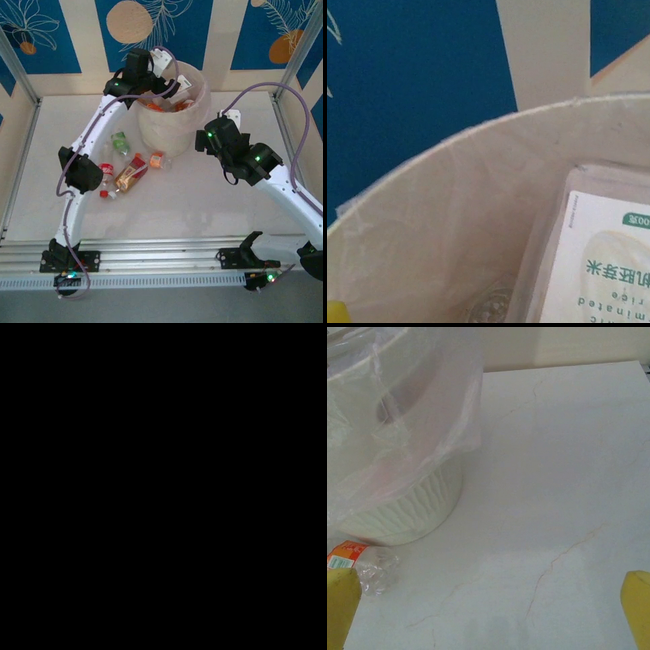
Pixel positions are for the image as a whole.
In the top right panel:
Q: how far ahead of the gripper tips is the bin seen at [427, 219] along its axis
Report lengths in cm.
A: about 7.1cm
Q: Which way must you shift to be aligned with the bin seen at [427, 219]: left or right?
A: left
